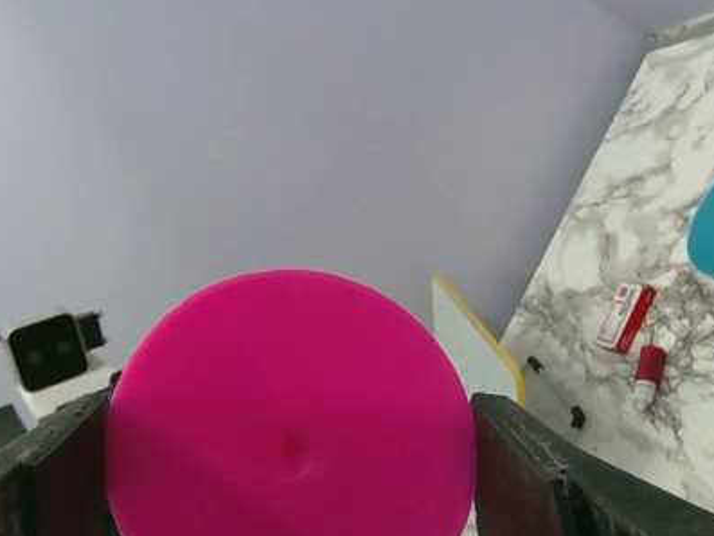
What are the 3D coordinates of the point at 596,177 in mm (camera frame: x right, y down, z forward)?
(296, -111, 898)

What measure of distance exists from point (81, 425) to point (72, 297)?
790mm

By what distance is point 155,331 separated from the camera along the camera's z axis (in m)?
0.14

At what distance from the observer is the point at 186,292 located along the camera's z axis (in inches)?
34.69

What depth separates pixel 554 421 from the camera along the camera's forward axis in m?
0.74

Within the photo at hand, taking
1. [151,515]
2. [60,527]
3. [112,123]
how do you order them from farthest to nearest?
[112,123]
[151,515]
[60,527]

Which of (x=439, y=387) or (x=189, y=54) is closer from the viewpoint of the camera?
(x=439, y=387)

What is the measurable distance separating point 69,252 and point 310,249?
0.30 m

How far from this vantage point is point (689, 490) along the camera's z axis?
1.781 ft

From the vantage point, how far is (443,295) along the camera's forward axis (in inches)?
31.22

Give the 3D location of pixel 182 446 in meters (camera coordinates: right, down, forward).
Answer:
(-0.034, 0.035, 0.136)

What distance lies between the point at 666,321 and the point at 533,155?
0.36m

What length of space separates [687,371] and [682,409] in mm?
35

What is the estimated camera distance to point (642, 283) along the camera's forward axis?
0.71 m

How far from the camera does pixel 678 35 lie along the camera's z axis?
0.90 metres

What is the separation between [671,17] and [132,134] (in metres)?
0.68

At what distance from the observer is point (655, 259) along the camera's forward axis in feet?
2.35

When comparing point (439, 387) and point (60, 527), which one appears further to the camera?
point (439, 387)

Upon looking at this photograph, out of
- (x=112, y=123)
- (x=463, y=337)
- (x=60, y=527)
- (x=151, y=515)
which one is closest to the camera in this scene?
(x=60, y=527)

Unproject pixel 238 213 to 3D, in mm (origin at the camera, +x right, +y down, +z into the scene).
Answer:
(-149, -67, 885)

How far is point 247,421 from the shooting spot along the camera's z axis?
0.451 feet

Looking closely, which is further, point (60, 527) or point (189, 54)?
point (189, 54)

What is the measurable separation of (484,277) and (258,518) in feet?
2.79
